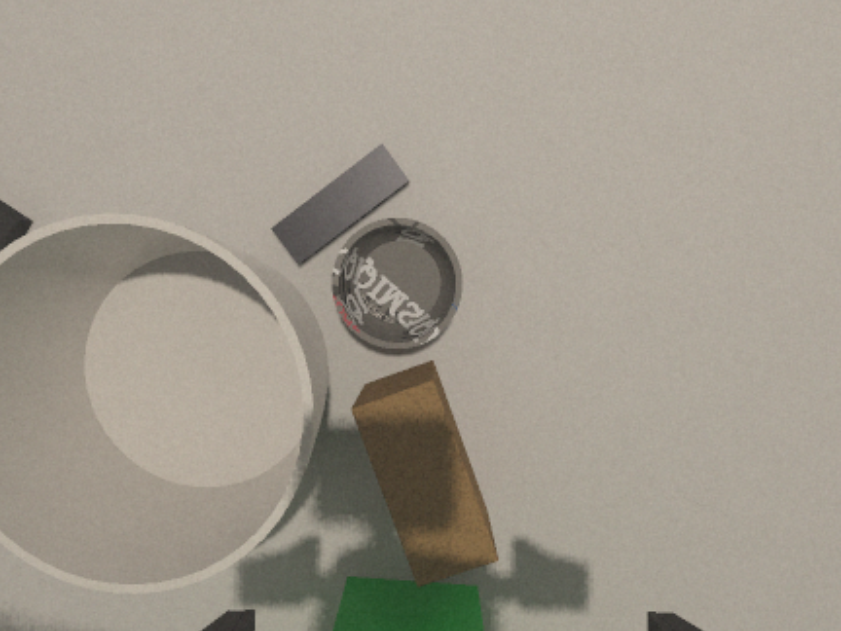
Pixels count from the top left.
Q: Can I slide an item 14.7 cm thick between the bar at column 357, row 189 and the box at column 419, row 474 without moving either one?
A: no
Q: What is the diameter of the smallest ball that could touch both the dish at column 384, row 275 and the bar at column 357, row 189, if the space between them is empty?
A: approximately 1.1 cm
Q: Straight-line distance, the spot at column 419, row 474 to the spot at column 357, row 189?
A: approximately 14.1 cm
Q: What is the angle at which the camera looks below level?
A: approximately 85 deg
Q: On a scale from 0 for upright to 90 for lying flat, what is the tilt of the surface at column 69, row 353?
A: approximately 7 deg
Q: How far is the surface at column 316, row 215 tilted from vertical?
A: approximately 90 deg
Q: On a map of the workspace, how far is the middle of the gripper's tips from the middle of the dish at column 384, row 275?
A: approximately 7.5 cm
